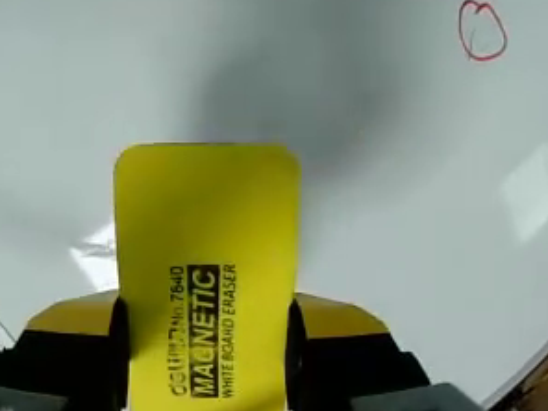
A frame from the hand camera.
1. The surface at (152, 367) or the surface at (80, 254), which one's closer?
surface at (152, 367)
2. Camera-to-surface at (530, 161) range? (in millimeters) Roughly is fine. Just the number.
219
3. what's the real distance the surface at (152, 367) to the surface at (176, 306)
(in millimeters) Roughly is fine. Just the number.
21
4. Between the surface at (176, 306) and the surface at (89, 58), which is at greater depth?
surface at (89, 58)
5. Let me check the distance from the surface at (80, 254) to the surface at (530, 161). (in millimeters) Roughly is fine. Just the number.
279
